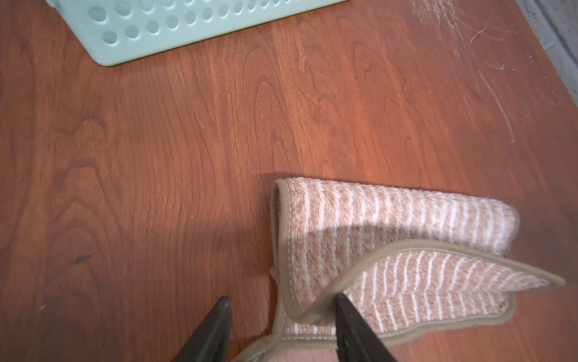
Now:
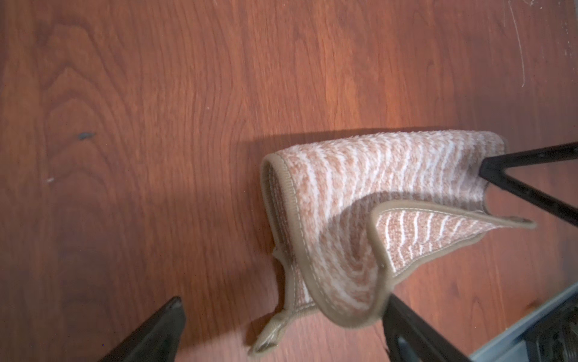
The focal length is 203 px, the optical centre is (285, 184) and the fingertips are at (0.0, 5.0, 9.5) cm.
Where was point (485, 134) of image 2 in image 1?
[489, 199]
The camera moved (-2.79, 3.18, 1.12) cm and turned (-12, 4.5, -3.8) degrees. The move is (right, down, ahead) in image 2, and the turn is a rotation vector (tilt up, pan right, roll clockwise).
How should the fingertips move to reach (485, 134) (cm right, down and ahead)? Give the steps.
Same point in image 1: (489, 199)
Lens distortion: small
Corrected for the turn = (489, 199) rotated by (12, -4.5, 3.8) degrees = (459, 169)
Shift in y = 169 - 134 = 35 px
Pixels from centre = 169 - 184 = -15 px
Depth = (focal length * move down - pixels from centre * move ahead) / shift = (203 * 3.18 - (-15) * 1.12) / 35 = (645.54 - (-16.8)) / 35 = 662.34 / 35 = 18.9 cm
Right of the camera ≈ 18.7 cm
Down from the camera ≈ -4.4 cm
From the fingertips = (right, down, depth) - fingertips = (18.7, -4.4, 18.9) - (0.0, 5.0, 9.5) = (18.7, -9.4, 9.4) cm
Would closing now pinch that exact spot? no
